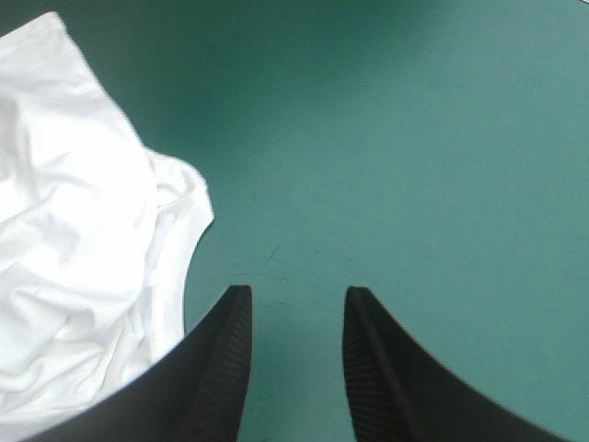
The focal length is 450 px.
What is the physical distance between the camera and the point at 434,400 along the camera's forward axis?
2.79 inches

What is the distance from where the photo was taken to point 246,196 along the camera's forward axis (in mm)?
413

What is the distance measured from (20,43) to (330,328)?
39.2 cm

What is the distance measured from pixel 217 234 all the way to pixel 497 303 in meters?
0.250

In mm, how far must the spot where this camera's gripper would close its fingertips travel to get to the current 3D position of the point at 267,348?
271

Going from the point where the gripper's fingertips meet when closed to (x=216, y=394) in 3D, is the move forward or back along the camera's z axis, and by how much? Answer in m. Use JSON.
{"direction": "back", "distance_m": 0.047}

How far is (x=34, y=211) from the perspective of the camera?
1.160 feet

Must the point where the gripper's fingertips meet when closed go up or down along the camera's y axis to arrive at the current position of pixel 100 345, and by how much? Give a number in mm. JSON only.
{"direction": "down", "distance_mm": 77}

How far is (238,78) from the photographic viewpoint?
447 mm

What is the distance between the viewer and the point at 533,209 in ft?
1.387

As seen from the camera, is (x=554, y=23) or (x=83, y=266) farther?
(x=554, y=23)

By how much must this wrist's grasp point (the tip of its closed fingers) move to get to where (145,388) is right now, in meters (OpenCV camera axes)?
(-0.025, -0.002, -0.050)

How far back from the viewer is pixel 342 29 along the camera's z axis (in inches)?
18.51

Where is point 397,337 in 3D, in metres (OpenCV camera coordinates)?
(0.021, 0.028, 0.092)

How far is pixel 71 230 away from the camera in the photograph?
1.144 ft

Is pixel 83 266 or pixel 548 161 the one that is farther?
pixel 548 161

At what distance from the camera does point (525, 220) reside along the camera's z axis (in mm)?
419

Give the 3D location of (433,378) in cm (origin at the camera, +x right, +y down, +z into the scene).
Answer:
(2.4, 3.0, 7.8)

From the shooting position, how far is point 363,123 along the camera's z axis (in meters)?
0.440

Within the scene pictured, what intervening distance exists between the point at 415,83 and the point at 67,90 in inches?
13.09

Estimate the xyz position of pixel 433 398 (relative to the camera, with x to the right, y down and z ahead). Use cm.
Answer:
(2.2, 3.1, 7.1)

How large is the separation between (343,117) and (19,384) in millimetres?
341

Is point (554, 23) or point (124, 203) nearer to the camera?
point (124, 203)

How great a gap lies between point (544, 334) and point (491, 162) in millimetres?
159

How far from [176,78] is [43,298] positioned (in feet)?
0.759
